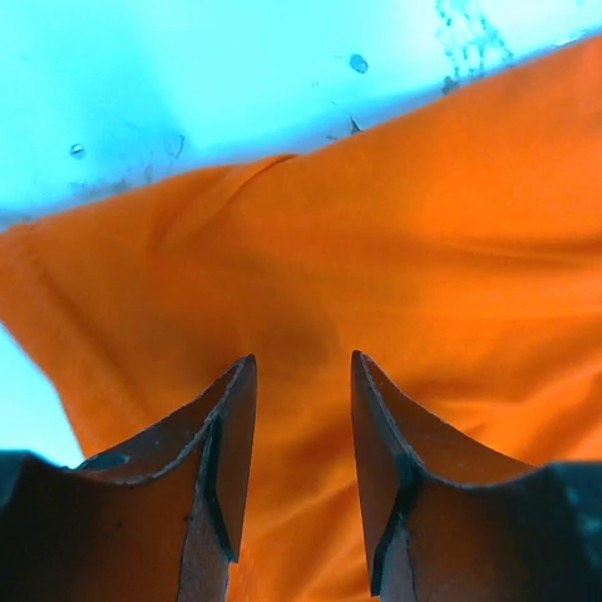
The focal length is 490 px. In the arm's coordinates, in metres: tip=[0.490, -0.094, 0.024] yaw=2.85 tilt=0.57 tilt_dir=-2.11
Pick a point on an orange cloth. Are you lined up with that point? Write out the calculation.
Orange cloth: at (498, 241)
Where the gripper would land: (297, 352)
Gap right in the image ≈ 0.064 m
Gap up in the image ≈ 0.035 m
Image right, in the arm's axes = (cos(yaw), sin(yaw)) = (cos(2.85), sin(2.85)) = (-0.958, 0.287)
Image up, in the arm's axes = (-sin(yaw), cos(yaw)) = (-0.287, -0.958)
Move = gap right × image right + gap up × image up = 0.064 × (-0.958, 0.287) + 0.035 × (-0.287, -0.958) = (-0.071, -0.015) m
New position = tip + move = (0.490, -0.094) + (-0.071, -0.015) = (0.419, -0.109) m
Distance to move = √((-0.071)² + (-0.015)²) = 0.073 m
Lined up (within 0.02 m)? 0.073 ≥ 0.02, so no
